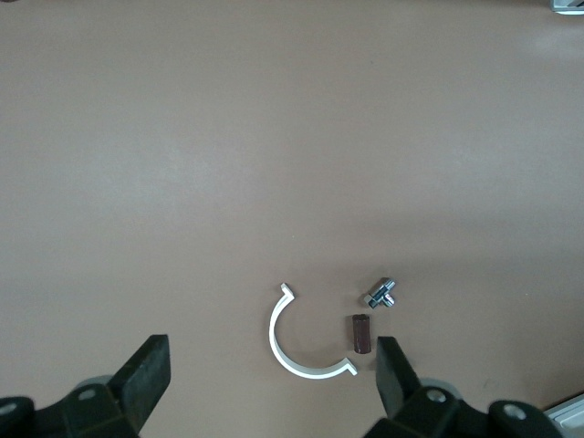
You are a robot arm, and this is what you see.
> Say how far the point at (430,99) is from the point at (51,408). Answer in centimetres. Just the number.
63.3
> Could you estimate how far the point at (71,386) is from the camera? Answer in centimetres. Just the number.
61.6
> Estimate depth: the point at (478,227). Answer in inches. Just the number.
24.2
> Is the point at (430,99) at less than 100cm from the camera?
Yes.
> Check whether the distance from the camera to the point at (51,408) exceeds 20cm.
No.
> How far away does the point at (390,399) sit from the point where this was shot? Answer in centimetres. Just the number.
13.1
